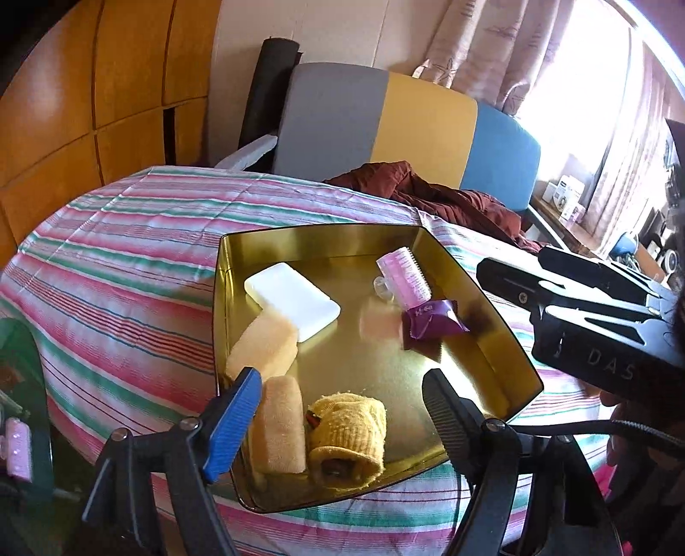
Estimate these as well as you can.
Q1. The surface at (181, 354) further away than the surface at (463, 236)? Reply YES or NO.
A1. NO.

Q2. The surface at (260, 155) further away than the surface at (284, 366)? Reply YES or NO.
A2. YES.

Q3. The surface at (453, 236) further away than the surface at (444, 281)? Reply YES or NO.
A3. YES.

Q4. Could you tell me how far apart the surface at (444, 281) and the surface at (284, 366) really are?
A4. Approximately 0.24 metres.

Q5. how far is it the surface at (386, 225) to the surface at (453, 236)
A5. Approximately 0.21 metres.

